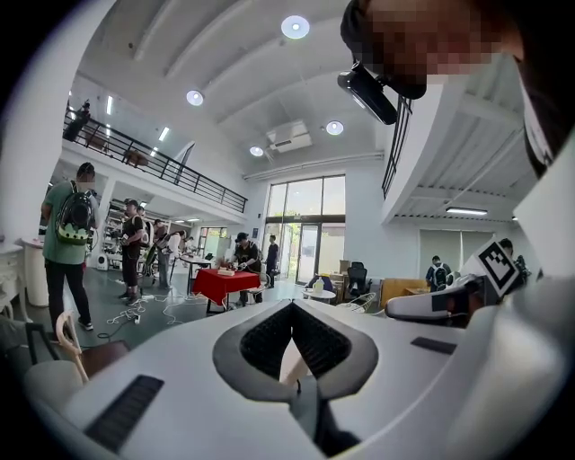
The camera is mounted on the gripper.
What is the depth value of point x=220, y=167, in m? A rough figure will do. 5.2 m
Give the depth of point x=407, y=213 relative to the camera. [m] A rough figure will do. 3.3 m
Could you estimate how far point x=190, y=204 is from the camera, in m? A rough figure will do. 4.0 m
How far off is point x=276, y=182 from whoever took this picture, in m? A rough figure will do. 6.1 m
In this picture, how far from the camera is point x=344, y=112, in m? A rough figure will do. 3.4 m
